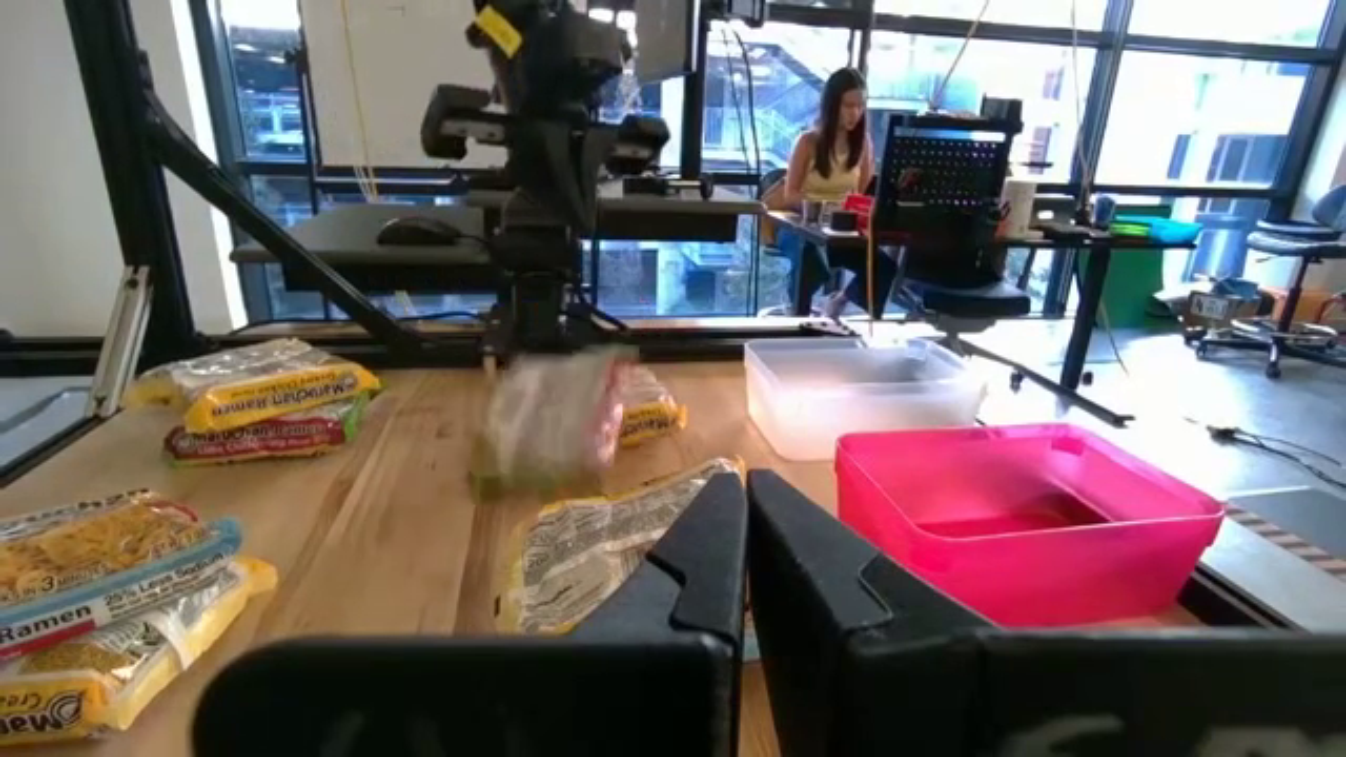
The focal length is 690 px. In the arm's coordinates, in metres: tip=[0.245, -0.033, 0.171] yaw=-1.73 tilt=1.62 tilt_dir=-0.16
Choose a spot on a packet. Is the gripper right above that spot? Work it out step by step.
Packet: at (76, 690)
Going straight down, the gripper lands: below the picture
Offset right in the picture ≈ -0.240 m
Offset up in the picture ≈ 0.115 m
Picture right, in the arm's axes = (cos(yaw), sin(yaw)) = (cos(-1.73), sin(-1.73)) = (-0.159, -0.987)
Picture up, in the arm's axes = (-sin(yaw), cos(yaw)) = (0.987, -0.159)
Move = offset right × picture right + offset up × picture up = -0.240 × (-0.159, -0.987) + 0.115 × (0.987, -0.159) = (0.152, 0.219) m
Goal = tip + move = (0.245, -0.033) + (0.152, 0.219) = (0.397, 0.186) m
Length of the move = √(0.152² + 0.219²) = 0.267 m
Lined up (within 0.02 m)? 0.267 ≥ 0.02, so no
